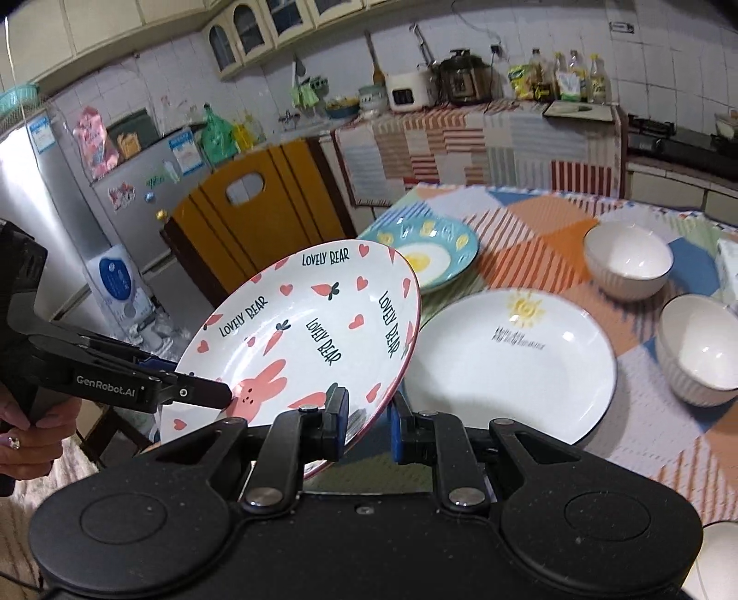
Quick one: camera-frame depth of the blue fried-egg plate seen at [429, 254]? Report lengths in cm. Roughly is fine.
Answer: 50
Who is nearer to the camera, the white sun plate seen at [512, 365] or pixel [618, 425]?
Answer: pixel [618, 425]
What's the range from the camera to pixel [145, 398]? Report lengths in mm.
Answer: 151
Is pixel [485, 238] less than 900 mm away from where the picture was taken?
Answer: Yep
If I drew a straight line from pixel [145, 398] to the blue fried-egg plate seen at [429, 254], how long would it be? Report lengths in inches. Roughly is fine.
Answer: 17
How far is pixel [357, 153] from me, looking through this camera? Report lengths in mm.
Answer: 1614
